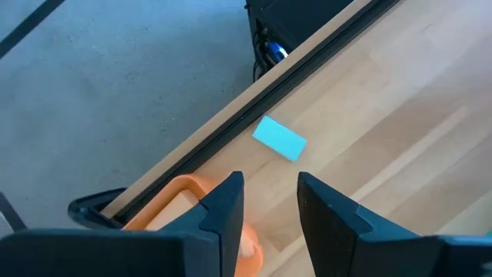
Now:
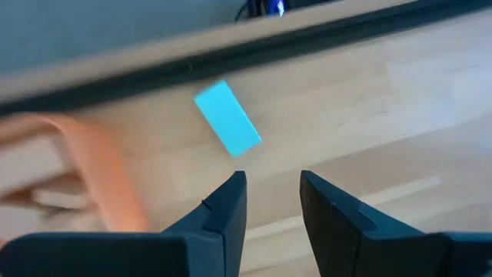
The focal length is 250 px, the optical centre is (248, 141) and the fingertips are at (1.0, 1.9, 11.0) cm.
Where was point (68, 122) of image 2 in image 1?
[197, 176]
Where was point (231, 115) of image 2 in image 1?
[280, 134]
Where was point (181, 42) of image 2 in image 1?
[230, 106]
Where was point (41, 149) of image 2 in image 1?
[181, 201]
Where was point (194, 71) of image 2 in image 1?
[245, 119]
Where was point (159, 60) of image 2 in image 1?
[223, 122]
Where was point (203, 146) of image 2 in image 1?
[272, 163]
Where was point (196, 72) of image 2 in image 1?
[246, 119]
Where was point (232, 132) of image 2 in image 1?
[285, 145]
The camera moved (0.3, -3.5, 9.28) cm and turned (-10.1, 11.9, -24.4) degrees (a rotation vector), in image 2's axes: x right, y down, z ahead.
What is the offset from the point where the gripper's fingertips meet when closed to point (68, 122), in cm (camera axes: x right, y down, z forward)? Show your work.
Match in image 1: (197, 176)
Lens distortion: small
Corrected for the turn = (197, 176) rotated by (10.1, -11.9, 24.4) degrees = (140, 96)
Parallax in x = 140 − 68 = 72 px
Pixels from centre = 140 − 248 = -108 px
Depth = (focal length × move right − pixels from centre × move ahead) ÷ parallax = (250 × 0.3 − (-108) × 9.28) ÷ 72 = (75 − (-1002.24)) ÷ 72 = 1077.24 ÷ 72 = 15.0 cm
Right of the camera = (x − centre x) × depth ÷ focal length = (68 − 248) × 15.0 ÷ 250 = -10.8 cm
Down from the camera = (y − centre y) × depth ÷ focal length = (122 − 141) × 15.0 ÷ 250 = -1.1 cm
Offset = (right, down, depth) − fingertips = (-10.8, -1.1, 15.0) − (1.0, 1.9, 11.0) = (-11.8, -3.0, 4.0) cm
Would the fingertips close on that exact spot? no
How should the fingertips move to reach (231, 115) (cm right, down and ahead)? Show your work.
Match in image 1: (280, 134)
Lens distortion: small
Corrected for the turn = (280, 134) rotated by (10.1, -11.9, 24.4) degrees = (239, 94)
Parallax in y = 94 − 115 = -21 px
Pixels from centre = 94 − 141 = -47 px
Depth = (focal length × move down − pixels from centre × move ahead) ÷ parallax = (250 × (-3.5) − (-47) × 9.28) ÷ (-21) = (-875 − (-436.16)) ÷ (-21) = -438.84 ÷ (-21) = 20.9 cm
Right of the camera = (x − centre x) × depth ÷ focal length = (231 − 248) × 20.9 ÷ 250 = -1.4 cm
Down from the camera = (y − centre y) × depth ÷ focal length = (115 − 141) × 20.9 ÷ 250 = -2.2 cm
Offset = (right, down, depth) − fingertips = (-1.4, -2.2, 20.9) − (1.0, 1.9, 11.0) = (-2.4, -4.1, 9.9) cm
Would the fingertips close on that exact spot? no
